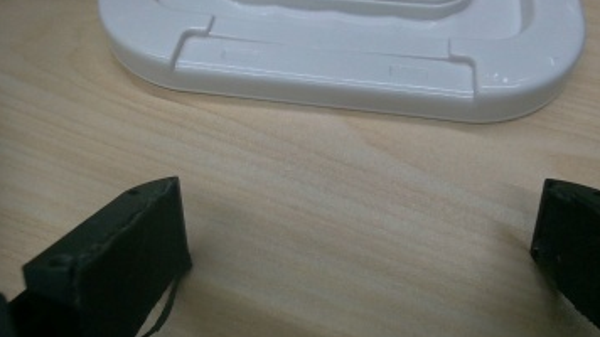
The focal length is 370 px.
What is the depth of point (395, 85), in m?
0.111
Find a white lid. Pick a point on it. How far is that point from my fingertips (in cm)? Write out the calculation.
Where the fingertips would meet: at (355, 188), depth ≈ 11.2 cm
White lid: at (432, 41), depth ≈ 12.4 cm
Ahead = object depth - fingertip depth = 12.4 - 11.2 = 1.2 cm
Right of the fingertips ≈ 2.7 cm
Down from the fingertips ≈ -4.9 cm
Straight-line distance = √(ahead² + right² + down²) = √(1.2² + 2.7² + (-4.9)²) = 5.7 cm
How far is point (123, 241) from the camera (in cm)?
6.2
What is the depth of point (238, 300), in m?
0.092
